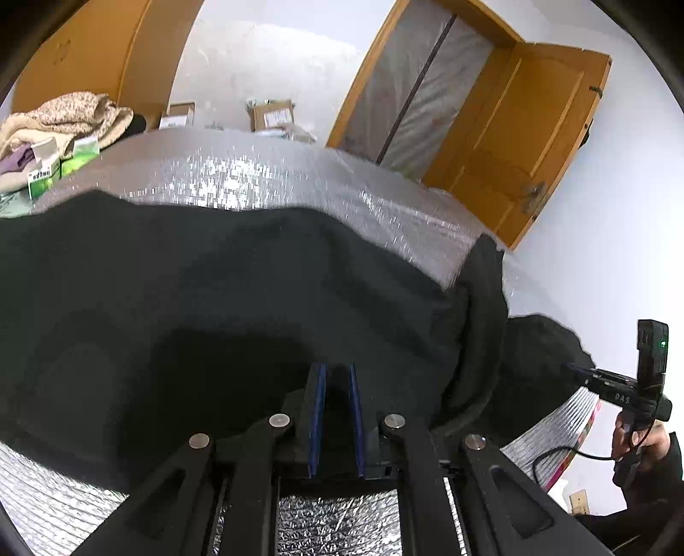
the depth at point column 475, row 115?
124.4 centimeters
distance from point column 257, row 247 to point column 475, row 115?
186.1 centimeters
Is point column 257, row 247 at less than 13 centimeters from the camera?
no
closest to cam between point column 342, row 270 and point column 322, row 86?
point column 342, row 270
